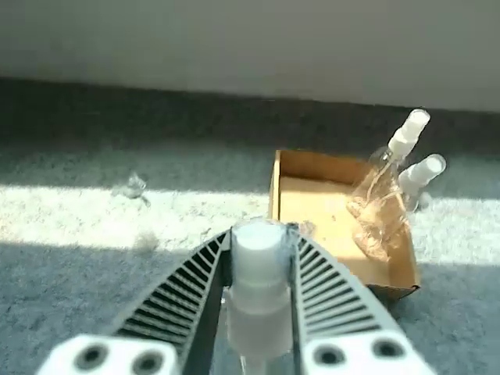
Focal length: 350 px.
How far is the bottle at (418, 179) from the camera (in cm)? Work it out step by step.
True size: about 2.3 cm
Endpoints: (405, 169), (426, 185)
Apparent size = sqrt((426 - 405)^2 + (185 - 169)^2) = 26 px
Distance from the camera = focal length * true size / apparent size = 350 * 2.3 / 26 = 31.0 cm
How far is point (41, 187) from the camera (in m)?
0.403
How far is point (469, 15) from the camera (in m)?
0.443
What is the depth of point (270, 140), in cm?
49.4
